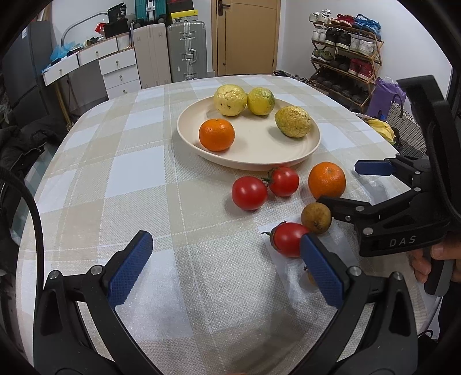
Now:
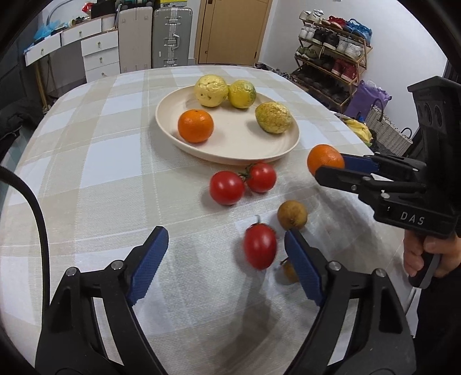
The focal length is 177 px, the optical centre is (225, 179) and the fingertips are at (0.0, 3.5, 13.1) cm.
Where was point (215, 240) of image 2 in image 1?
[238, 245]
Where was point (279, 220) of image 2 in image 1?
[302, 223]
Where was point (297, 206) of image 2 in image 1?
[321, 208]
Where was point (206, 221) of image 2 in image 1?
[229, 226]
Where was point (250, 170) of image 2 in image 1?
[272, 174]
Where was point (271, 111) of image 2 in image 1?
[290, 115]
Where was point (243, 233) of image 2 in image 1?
[267, 238]
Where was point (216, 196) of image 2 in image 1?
[239, 201]
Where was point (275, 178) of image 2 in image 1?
[297, 181]
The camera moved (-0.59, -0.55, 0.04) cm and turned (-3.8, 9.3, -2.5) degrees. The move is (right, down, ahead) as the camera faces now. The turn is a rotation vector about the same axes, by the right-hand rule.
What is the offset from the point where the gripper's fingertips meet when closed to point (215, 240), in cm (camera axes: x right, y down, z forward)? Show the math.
In image 1: (238, 245)
Lens distortion: small
Without the rotation = (238, 245) rotated by (3.8, -9.3, 2.5) degrees = (207, 232)
Shift in x = 207 - 215 = -8 px, too small to triangulate
Depth ≈ 14.5 cm
Right of the camera = (x - centre x) · depth / focal length = (215 - 225) · 14.5 / 177 = -0.8 cm
Down from the camera = (y - centre y) · depth / focal length = (240 - 179) · 14.5 / 177 = 5.0 cm
From the fingertips = (right, down, depth) - fingertips = (-0.8, 5.0, 14.5) - (0.0, 3.5, 13.1) = (-0.8, 1.5, 1.4) cm
Between the fingers? no
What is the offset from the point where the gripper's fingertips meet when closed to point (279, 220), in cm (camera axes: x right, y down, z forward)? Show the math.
In image 1: (302, 223)
Lens distortion: too large to triangulate
Depth ≈ 15.3 cm
Right of the camera ≈ 4.9 cm
Down from the camera ≈ 3.7 cm
From the fingertips = (right, down, depth) - fingertips = (4.9, 3.7, 15.3) - (0.0, 3.5, 13.1) = (4.9, 0.2, 2.2) cm
Between the fingers? no
